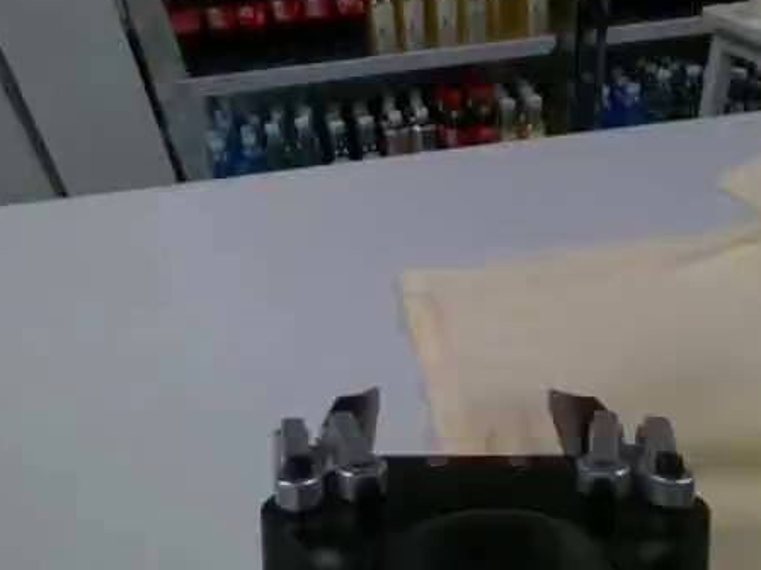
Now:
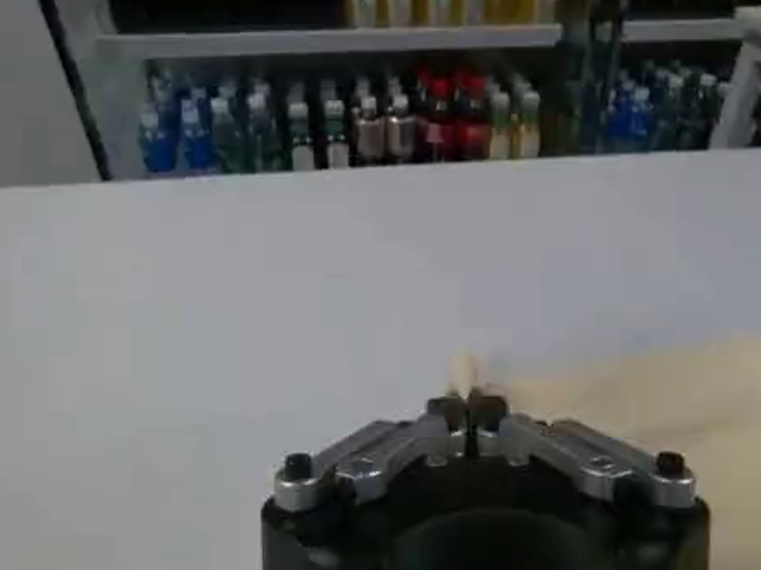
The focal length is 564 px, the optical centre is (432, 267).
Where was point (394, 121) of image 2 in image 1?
[416, 129]
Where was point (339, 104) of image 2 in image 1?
[370, 119]
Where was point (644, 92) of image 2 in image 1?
[636, 86]
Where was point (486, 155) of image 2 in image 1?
hidden
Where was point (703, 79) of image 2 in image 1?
[690, 69]
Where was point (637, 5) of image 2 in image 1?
[620, 14]
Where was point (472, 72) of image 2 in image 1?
[481, 83]
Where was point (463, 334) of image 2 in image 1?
[447, 244]
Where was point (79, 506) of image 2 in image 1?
[243, 326]
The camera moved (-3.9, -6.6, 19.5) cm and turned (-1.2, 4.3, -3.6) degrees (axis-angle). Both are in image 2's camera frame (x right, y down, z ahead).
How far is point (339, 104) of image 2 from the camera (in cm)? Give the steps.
Match in image 1: (370, 119)
Lens distortion: small
With the camera's turn undone = (370, 119) rotated by (1.2, -4.3, 3.6) degrees = (336, 100)
Parallax in y = 100 − 104 = -4 px, too small to triangulate
Estimated depth ≈ 117.5 cm
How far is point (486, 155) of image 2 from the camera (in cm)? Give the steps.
Match in image 1: hidden, so can't triangulate
Estimated depth ≈ 127.4 cm
